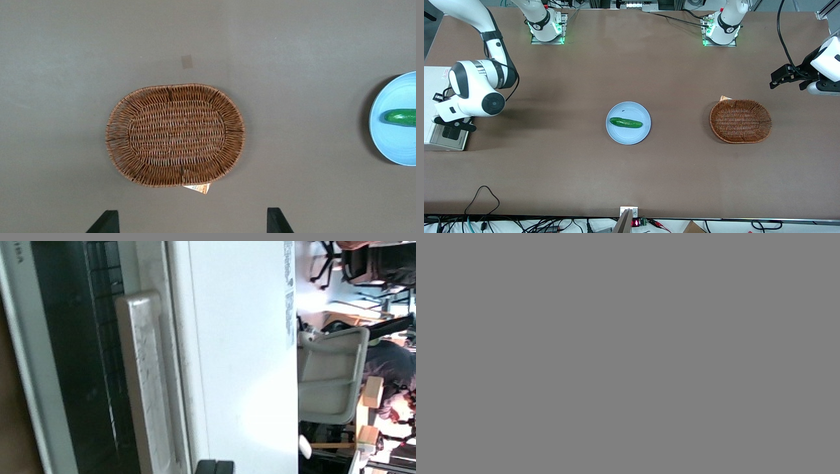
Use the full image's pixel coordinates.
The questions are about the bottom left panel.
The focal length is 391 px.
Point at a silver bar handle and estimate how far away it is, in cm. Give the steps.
Position in the image: (147, 392)
Opposite edges: (129, 398), (166, 394)
Span in the image = sqrt((166 - 129)^2 + (398 - 394)^2) = 37 px
True span ≈ 2.4 cm
Depth = focal length * true span / span in the image = 391 * 2.4 / 37 = 25.4 cm
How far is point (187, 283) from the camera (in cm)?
23.6
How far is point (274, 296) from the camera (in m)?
0.353
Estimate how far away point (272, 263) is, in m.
0.347
